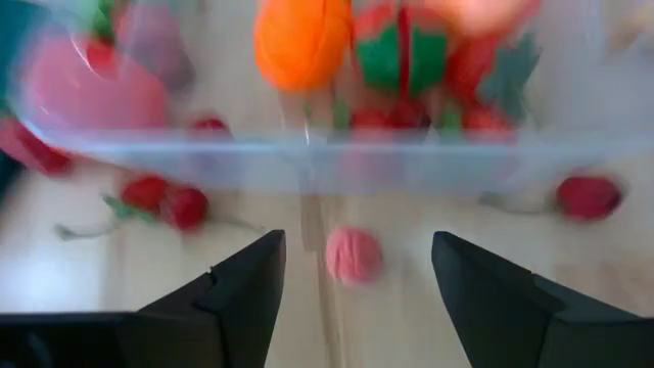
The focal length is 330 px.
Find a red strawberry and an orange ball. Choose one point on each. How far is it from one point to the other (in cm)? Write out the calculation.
Red strawberry: pixel (185, 213), depth ~ 16.0 cm
Orange ball: pixel (302, 27), depth ~ 13.7 cm
Gap across the image ~ 9.9 cm
Depth gap = 16.0 - 13.7 = 2.3 cm
Total distance = sqrt(gap across the image**2 + depth gap**2) = sqrt(9.9**2 + 2.3**2) = 10.2 cm
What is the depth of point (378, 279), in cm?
15.4
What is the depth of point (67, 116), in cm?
11.6
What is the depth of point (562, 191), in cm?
14.3
